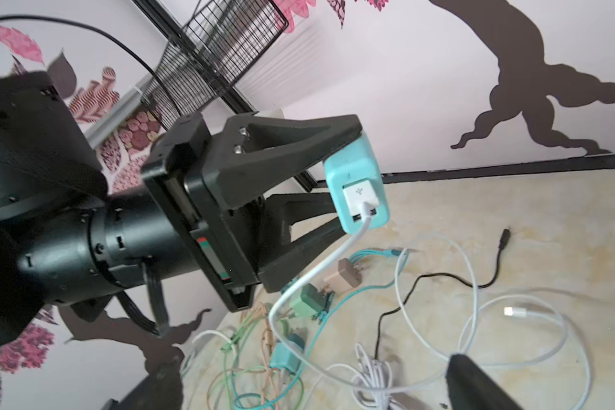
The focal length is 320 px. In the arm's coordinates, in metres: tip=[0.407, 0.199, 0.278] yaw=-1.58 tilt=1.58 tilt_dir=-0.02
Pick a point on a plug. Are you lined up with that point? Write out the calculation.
Plug: pixel (355, 187)
Spot straight below the gripper: below the picture
Error right in the picture ~ 0.030 m
Error up in the picture ~ 0.075 m
Picture right, in the arm's axes = (cos(yaw), sin(yaw)) = (cos(-1.58), sin(-1.58)) = (-0.009, -1.000)
Picture up, in the arm's axes = (-sin(yaw), cos(yaw)) = (1.000, -0.009)
Move = error right * picture right + error up * picture up = 0.030 * (-0.009, -1.000) + 0.075 * (1.000, -0.009) = (0.075, -0.031) m
Target = tip + move = (0.407, 0.199) + (0.075, -0.031) = (0.482, 0.168) m
Length of the move = sqrt(0.075**2 + (-0.031)**2) = 0.081 m
Lined up (within 0.02 m)? 0.081 >= 0.02, so no
